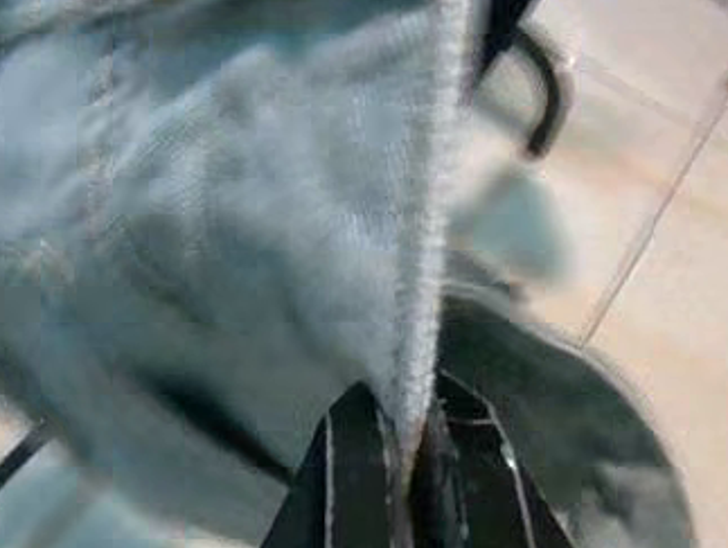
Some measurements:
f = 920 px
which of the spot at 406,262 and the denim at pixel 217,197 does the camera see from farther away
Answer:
denim at pixel 217,197
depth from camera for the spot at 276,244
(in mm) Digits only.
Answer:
111
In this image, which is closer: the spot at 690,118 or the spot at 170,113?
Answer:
spot at 170,113
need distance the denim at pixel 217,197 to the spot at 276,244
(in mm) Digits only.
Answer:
14
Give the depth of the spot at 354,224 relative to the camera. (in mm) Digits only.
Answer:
101
